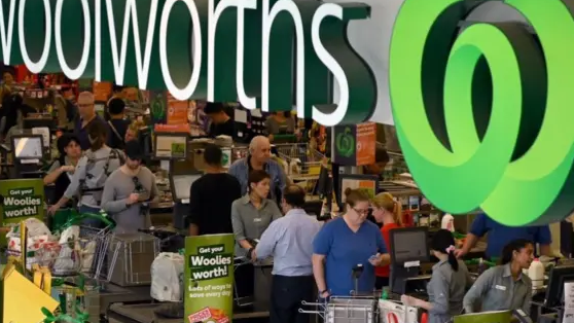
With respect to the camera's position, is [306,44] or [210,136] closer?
[306,44]

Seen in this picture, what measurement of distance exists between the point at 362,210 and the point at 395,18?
4561 millimetres

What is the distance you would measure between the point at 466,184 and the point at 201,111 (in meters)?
14.4

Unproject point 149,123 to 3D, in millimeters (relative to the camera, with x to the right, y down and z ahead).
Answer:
(-1895, -518, 19104)

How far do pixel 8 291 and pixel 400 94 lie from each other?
16.9 feet

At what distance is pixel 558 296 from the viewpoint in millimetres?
9631

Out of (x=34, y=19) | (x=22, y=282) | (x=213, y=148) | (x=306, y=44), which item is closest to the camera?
(x=306, y=44)

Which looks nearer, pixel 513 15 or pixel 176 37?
pixel 513 15

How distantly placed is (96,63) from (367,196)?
10.4 ft

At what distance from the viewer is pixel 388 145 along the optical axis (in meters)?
16.2

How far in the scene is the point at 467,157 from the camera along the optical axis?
4.32m

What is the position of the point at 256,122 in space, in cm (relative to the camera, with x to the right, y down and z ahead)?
(-37, -47, 1680)

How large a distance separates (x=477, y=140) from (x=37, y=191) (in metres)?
7.26

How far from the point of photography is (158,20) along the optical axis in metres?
6.12

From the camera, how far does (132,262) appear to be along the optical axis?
10.4 metres

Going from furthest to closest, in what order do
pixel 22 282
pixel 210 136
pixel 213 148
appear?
pixel 210 136 → pixel 213 148 → pixel 22 282

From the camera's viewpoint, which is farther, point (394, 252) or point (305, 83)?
point (394, 252)

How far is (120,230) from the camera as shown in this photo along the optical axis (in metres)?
11.7

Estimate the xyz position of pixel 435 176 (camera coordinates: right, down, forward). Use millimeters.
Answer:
(481, 48, 4474)

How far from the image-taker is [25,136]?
14866mm

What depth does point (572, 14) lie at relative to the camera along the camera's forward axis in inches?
154

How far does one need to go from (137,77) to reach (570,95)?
9.48 feet

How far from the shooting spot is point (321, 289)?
31.2 ft
